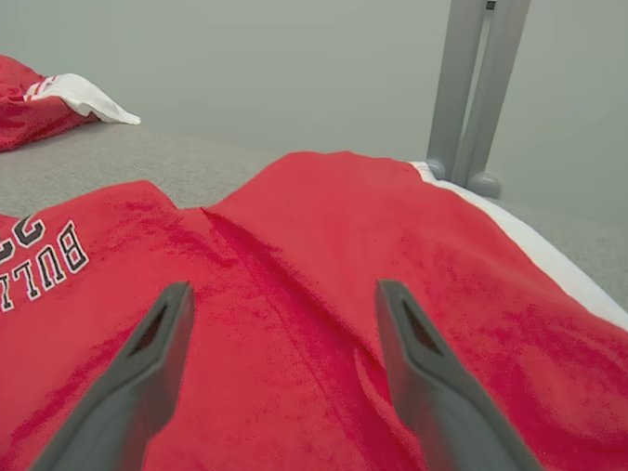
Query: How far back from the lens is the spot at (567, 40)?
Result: The spot at (567, 40) sits about 490 mm away.
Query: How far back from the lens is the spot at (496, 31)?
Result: The spot at (496, 31) sits about 516 mm away.
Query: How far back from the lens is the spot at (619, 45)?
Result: The spot at (619, 45) sits about 474 mm away.
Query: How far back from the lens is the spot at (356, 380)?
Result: The spot at (356, 380) sits about 168 mm away.
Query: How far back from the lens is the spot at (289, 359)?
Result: The spot at (289, 359) sits about 180 mm away.
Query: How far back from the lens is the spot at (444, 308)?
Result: The spot at (444, 308) sits about 198 mm away.
